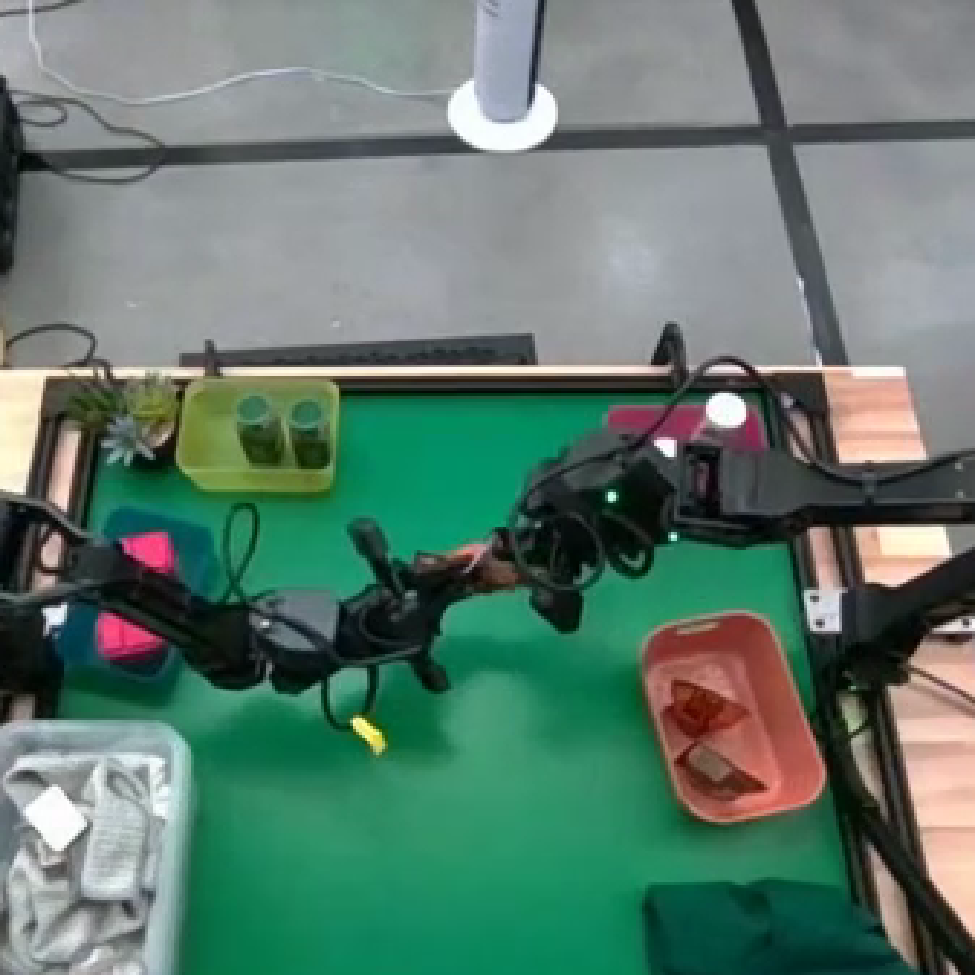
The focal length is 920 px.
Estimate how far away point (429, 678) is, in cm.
88.3
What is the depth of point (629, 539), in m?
0.796
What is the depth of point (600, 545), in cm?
81.4
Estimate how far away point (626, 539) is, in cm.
79.8
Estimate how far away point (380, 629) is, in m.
0.827
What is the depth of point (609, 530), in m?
0.800
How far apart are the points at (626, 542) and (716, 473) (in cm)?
10.0
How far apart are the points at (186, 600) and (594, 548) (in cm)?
35.9
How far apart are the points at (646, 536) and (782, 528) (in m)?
0.112
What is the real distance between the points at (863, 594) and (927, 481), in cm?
25.1
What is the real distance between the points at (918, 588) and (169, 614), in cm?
67.5
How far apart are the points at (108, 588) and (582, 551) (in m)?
0.404
